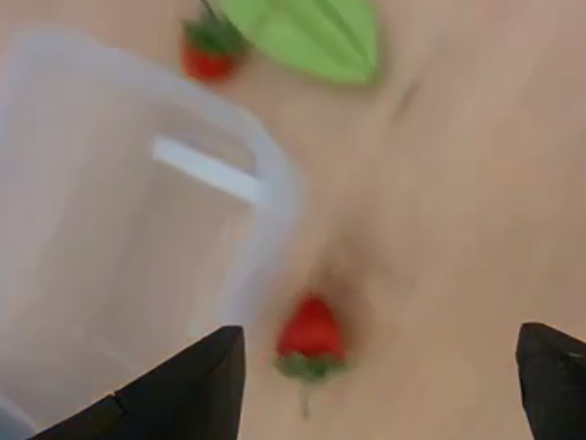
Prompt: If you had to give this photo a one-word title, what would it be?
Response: Strawberries

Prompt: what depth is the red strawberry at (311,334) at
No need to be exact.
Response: The red strawberry at (311,334) has a depth from the camera of 11 inches.

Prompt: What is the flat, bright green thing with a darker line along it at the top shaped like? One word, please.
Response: Leaf

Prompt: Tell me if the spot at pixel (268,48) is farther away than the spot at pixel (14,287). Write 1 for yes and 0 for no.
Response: 0

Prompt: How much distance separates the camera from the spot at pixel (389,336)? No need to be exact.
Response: The spot at pixel (389,336) sits 11 inches from the camera.

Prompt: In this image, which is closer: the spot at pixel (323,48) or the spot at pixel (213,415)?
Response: From the camera's viewpoint, the closer of the spot at pixel (323,48) and the spot at pixel (213,415) is the spot at pixel (213,415).

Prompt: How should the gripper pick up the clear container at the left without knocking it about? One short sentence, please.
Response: Grasp its rim gently and lift it straight up, keeping it level.

